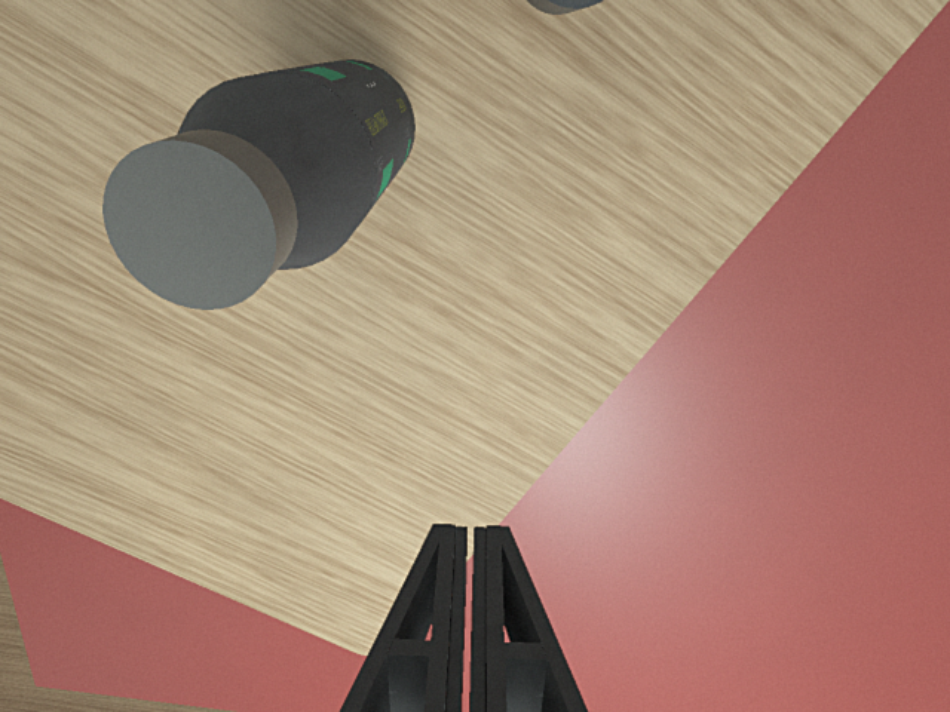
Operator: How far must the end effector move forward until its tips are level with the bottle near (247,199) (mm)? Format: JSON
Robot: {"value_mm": 26}
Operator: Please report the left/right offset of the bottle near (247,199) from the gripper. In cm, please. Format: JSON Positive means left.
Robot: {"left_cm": 3.8}
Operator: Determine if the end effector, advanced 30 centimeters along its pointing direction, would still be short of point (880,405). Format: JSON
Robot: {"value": false}
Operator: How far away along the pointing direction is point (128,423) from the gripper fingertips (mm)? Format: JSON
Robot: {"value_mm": 167}
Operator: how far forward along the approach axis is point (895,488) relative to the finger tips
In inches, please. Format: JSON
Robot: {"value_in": 6.3}
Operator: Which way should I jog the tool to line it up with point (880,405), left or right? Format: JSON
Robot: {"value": "right"}
